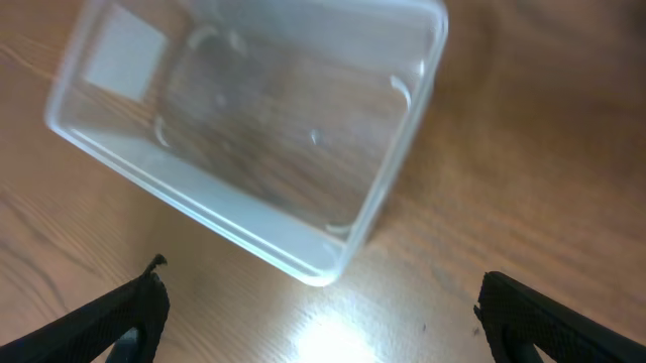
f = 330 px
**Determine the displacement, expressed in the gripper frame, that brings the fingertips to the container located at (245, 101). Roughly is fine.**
0.08 m left, 0.00 m up, 0.28 m forward

